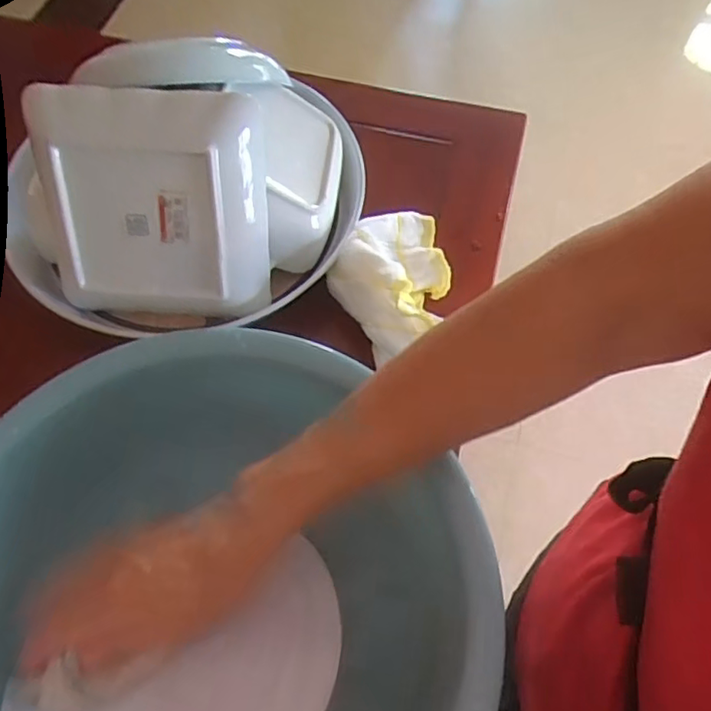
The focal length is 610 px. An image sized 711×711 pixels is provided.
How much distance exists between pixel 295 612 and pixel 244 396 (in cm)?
14.3

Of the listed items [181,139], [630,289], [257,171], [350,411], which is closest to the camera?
[630,289]

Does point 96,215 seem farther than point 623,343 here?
Yes

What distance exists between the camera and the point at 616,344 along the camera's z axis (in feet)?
0.918

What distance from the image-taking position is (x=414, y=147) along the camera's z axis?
615 mm

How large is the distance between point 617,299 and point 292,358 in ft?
0.643

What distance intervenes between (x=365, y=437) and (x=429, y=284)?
0.240 metres

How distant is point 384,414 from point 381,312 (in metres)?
0.178

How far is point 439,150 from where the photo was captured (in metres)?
0.615

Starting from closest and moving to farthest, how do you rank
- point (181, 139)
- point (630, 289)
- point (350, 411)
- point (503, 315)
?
point (630, 289) → point (503, 315) → point (350, 411) → point (181, 139)

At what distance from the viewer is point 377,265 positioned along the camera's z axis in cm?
47.5

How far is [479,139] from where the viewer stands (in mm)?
619

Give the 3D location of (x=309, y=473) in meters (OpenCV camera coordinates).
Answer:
(-0.024, 0.061, 0.314)

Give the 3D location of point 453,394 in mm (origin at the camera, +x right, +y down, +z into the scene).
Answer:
(48, 19, 298)

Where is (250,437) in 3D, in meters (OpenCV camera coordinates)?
(-0.078, 0.061, 0.451)

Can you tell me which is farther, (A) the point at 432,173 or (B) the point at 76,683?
(A) the point at 432,173

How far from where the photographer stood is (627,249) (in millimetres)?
253

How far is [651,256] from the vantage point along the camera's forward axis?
24.7cm

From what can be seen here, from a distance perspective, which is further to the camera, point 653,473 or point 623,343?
point 653,473

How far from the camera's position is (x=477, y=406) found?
298mm

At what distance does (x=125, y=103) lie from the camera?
1.349 feet

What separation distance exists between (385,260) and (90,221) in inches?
8.68

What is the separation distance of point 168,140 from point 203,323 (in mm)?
155
